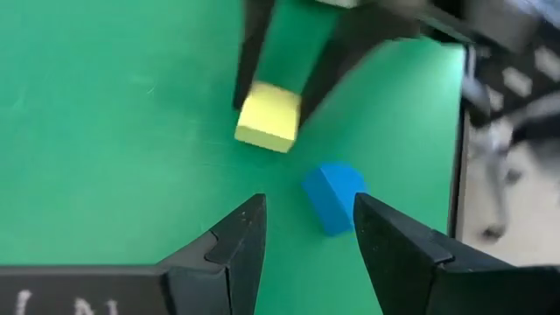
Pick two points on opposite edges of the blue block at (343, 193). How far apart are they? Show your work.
Real size ≈ 3.4 cm
Edges: (313, 208), (364, 183)
Size in the image = √((364 − 313)² + (208 − 183)²) = 57 px
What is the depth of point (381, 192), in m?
0.191
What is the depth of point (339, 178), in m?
0.151
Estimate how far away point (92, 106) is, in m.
0.153
